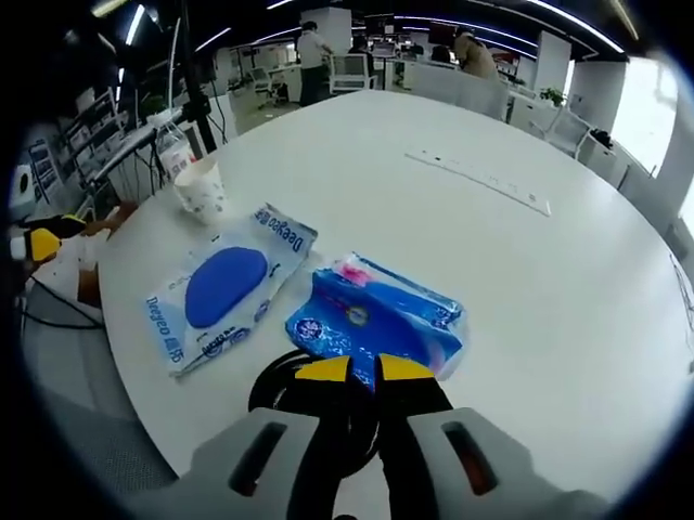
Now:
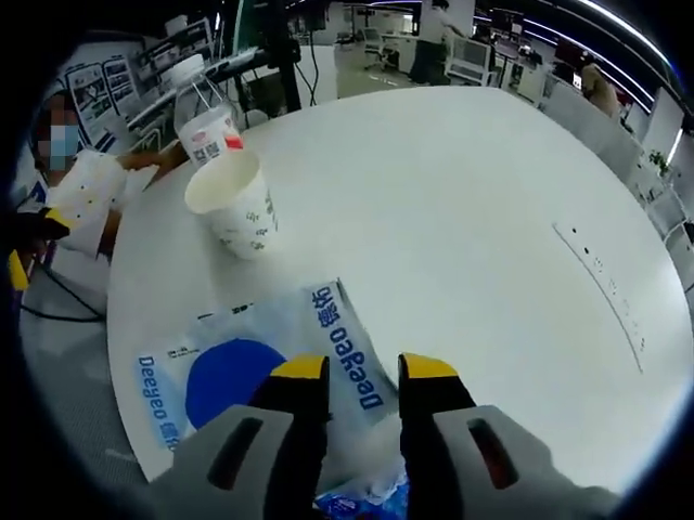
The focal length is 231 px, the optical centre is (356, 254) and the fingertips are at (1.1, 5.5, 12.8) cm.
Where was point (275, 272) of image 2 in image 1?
[232, 221]
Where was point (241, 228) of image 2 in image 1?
[210, 193]
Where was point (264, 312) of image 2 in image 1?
[229, 234]
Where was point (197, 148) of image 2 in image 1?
[174, 164]
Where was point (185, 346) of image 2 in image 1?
[181, 276]
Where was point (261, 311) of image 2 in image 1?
[228, 234]
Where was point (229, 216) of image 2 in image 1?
[204, 184]
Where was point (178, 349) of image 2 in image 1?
[176, 280]
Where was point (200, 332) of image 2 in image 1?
[190, 263]
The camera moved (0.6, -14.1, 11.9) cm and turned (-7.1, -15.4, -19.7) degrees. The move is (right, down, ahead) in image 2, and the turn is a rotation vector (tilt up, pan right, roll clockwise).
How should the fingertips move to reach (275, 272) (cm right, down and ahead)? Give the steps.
Same point in image 1: (232, 221)
Lens distortion: too large to triangulate
Estimated depth ≈ 19.1 cm
Right of the camera ≈ -7.0 cm
Down from the camera ≈ 1.6 cm
Offset = (right, down, depth) - fingertips = (-7.0, 1.6, 19.1) - (1.1, 5.5, 12.8) = (-8.1, -3.9, 6.3) cm
Would the fingertips close on that exact spot? no
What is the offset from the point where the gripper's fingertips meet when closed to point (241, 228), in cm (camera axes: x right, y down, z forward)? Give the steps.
Same point in image 1: (210, 193)
Lens distortion: too large to triangulate
Estimated depth ≈ 15.2 cm
Right of the camera ≈ -8.4 cm
Down from the camera ≈ -1.9 cm
Offset = (right, down, depth) - fingertips = (-8.4, -1.9, 15.2) - (1.1, 5.5, 12.8) = (-9.5, -7.4, 2.4) cm
Would the fingertips close on that exact spot? no
